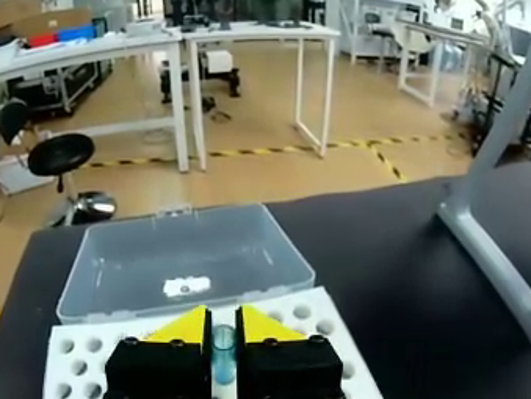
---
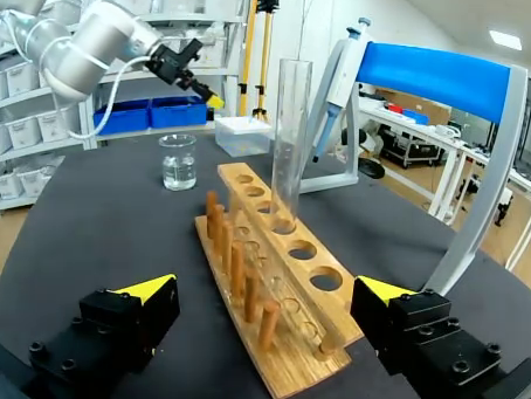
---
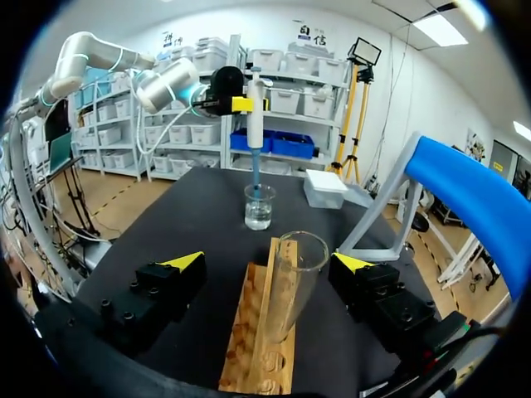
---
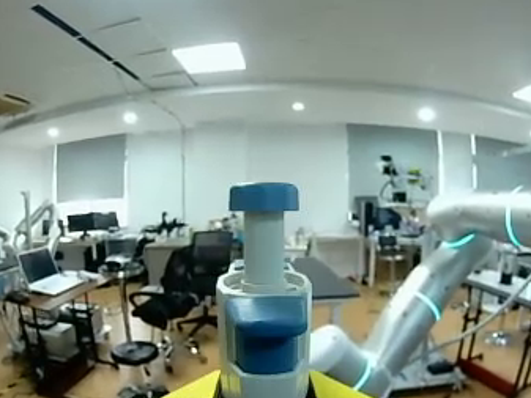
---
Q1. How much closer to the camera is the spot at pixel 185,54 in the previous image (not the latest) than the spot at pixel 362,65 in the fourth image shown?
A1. 1.83 m

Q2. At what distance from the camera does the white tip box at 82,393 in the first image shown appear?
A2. about 0.10 m

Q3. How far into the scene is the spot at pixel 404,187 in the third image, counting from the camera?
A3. about 2.22 m

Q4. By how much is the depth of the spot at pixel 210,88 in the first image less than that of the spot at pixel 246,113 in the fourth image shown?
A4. 1.78 m

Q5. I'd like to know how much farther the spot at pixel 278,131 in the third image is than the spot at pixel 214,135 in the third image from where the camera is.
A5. about 0.31 m

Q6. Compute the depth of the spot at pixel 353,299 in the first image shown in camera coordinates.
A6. about 0.23 m

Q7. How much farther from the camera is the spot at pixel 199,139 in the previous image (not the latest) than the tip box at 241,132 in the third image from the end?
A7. 1.24 m

